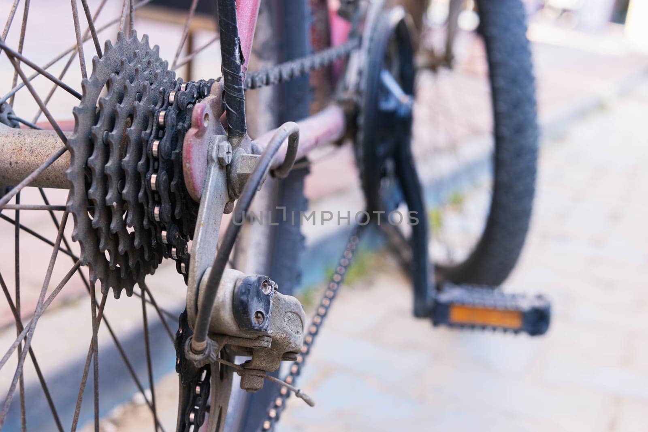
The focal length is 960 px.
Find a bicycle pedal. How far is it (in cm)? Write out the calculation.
Position in the image: (491, 309)
Endpoints: (434, 304), (549, 316)
Apparent size = √((549 - 434)² + (316 - 304)²) = 116 px
Real size ≈ 9.0 cm
Depth = focal length · real size / apparent size = 960 · 9.0 / 116 = 74.5 cm
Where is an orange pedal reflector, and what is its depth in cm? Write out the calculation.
Position in the image: (484, 316)
Endpoints: (450, 313), (521, 320)
Apparent size = √((521 - 450)² + (320 - 313)²) = 71 px
Real size ≈ 5.6 cm
Depth = focal length · real size / apparent size = 960 · 5.6 / 71 = 75.7 cm
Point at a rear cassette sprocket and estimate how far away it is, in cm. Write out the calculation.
Position in the image: (115, 164)
Endpoints: (115, 296), (121, 34)
Apparent size = √((121 - 115)² + (296 - 34)²) = 262 px
Real size ≈ 12.6 cm
Depth = focal length · real size / apparent size = 960 · 12.6 / 262 = 46.2 cm
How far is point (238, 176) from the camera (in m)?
0.476
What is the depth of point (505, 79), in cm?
76.1
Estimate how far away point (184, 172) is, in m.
0.454
